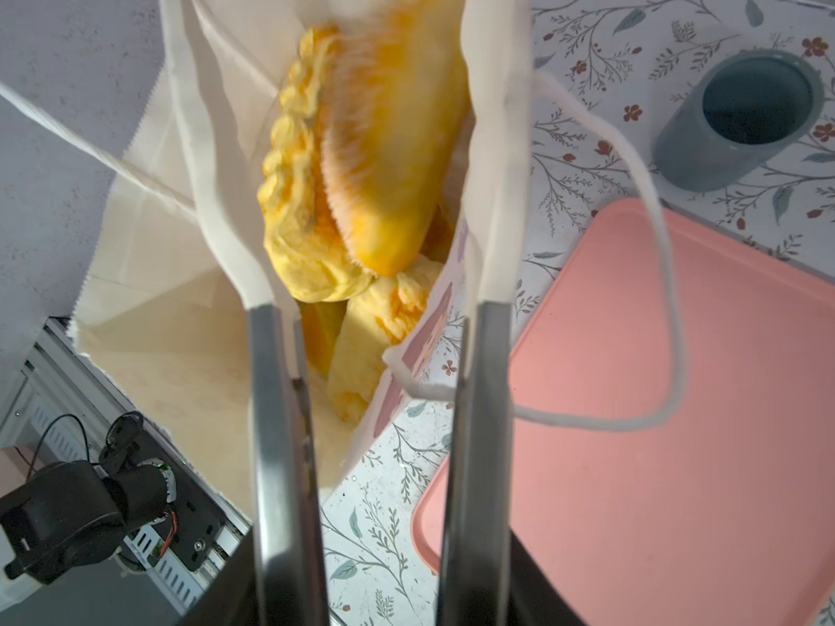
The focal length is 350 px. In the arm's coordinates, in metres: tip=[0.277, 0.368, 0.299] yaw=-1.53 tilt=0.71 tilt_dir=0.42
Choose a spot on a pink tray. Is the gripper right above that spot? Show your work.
Pink tray: pixel (713, 518)
Going straight down, the gripper lands at: (376, 504)
Offset right in the image ≈ 0.197 m
Offset up in the image ≈ -0.078 m
Image right, in the arm's axes = (cos(yaw), sin(yaw)) = (cos(-1.53), sin(-1.53)) = (0.041, -0.999)
Image up, in the arm's axes = (-sin(yaw), cos(yaw)) = (0.999, 0.041)
Move = offset right × image right + offset up × image up = 0.197 × (0.041, -0.999) + (-0.078) × (0.999, 0.041) = (-0.070, -0.200) m
Goal = tip + move = (0.277, 0.368) + (-0.070, -0.200) = (0.207, 0.168) m
Distance to move = √((-0.070)² + (-0.200)²) = 0.212 m
Lined up (within 0.02 m)? 0.212 ≥ 0.02, so no
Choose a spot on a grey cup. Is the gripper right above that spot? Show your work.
Grey cup: pixel (751, 107)
Going straight down, the gripper lands at: (376, 504)
Offset right in the image ≈ 0.247 m
Offset up in the image ≈ 0.230 m
Image right, in the arm's axes = (cos(yaw), sin(yaw)) = (cos(-1.53), sin(-1.53)) = (0.041, -0.999)
Image up, in the arm's axes = (-sin(yaw), cos(yaw)) = (0.999, 0.041)
Move = offset right × image right + offset up × image up = 0.247 × (0.041, -0.999) + 0.230 × (0.999, 0.041) = (0.240, -0.237) m
Goal = tip + move = (0.277, 0.368) + (0.240, -0.237) = (0.517, 0.131) m
Distance to move = √(0.240² + (-0.237)²) = 0.337 m
Lined up (within 0.02 m)? 0.337 ≥ 0.02, so no
